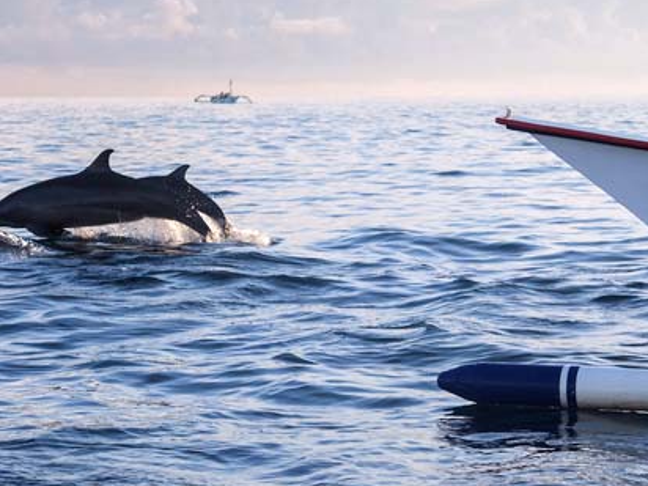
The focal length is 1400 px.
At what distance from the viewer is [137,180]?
17822 millimetres

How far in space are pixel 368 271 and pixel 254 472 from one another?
848cm

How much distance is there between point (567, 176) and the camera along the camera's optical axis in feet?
107

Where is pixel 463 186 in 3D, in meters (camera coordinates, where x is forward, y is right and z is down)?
(29.74, 2.96, -1.20)

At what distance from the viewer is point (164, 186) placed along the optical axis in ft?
57.6

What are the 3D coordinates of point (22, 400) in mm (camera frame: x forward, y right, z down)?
(9572, -2054, 1073)

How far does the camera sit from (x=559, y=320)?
12.6 meters

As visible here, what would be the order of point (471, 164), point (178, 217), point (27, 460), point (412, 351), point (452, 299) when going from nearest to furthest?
point (27, 460) < point (412, 351) < point (452, 299) < point (178, 217) < point (471, 164)

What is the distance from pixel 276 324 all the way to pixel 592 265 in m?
5.22

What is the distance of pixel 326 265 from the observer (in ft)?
54.9

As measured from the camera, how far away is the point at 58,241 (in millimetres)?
17633

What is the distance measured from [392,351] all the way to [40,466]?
4.10 m

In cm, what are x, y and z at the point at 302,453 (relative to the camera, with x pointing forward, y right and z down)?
(824, -12, 124)

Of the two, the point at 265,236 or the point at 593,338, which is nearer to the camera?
the point at 593,338

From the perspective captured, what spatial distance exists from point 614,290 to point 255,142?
41.8 meters

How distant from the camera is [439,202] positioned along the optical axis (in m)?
25.7

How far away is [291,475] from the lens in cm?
778

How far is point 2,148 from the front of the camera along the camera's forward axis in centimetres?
4867

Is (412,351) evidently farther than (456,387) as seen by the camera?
Yes

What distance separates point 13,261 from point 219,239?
2.88 m

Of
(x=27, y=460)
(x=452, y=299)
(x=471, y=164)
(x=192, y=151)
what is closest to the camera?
(x=27, y=460)

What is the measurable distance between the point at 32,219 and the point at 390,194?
11638mm
